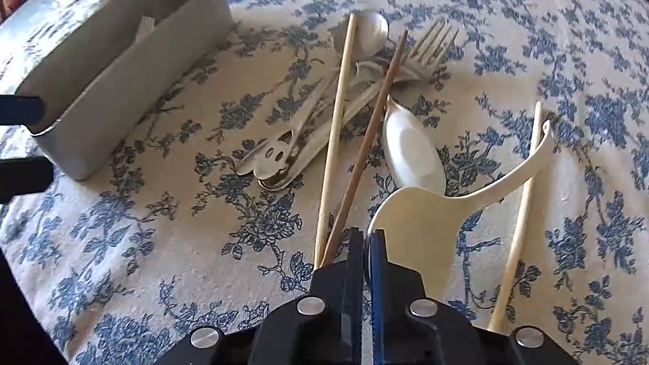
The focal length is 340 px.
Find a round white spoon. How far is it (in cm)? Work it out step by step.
Pixel: (412, 156)
Opposite edges: (385, 158), (430, 140)
Apparent size = sqrt((430 - 385)**2 + (158 - 140)**2) = 48 px
Real size ~ 2.7 cm
Distance = focal length * real size / apparent size = 340 * 2.7 / 48 = 19.1 cm
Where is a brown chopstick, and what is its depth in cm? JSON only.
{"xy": [400, 47], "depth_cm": 25.3}
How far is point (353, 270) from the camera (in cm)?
9.9
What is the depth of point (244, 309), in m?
0.15
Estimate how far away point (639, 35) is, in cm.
34.3
